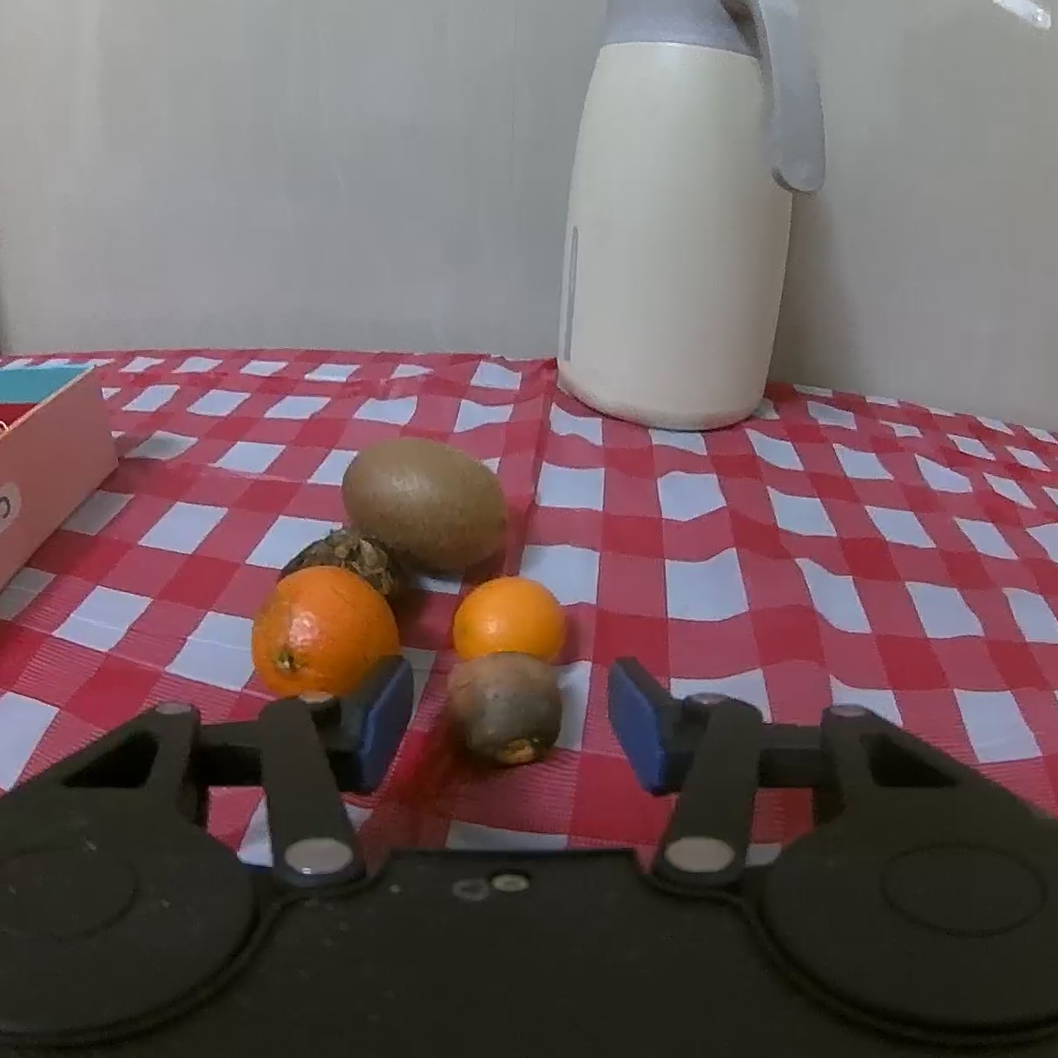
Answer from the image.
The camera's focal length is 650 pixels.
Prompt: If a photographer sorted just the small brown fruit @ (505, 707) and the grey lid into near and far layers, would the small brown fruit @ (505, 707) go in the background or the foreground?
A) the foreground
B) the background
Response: A)

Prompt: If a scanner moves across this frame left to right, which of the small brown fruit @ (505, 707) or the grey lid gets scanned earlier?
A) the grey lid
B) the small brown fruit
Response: B)

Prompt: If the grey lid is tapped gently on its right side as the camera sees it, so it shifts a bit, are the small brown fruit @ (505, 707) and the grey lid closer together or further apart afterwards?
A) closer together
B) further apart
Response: A)

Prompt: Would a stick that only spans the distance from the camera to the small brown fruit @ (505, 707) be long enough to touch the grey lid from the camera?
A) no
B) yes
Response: A)

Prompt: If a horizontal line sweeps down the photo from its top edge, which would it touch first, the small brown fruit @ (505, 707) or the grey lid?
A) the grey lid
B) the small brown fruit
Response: A)

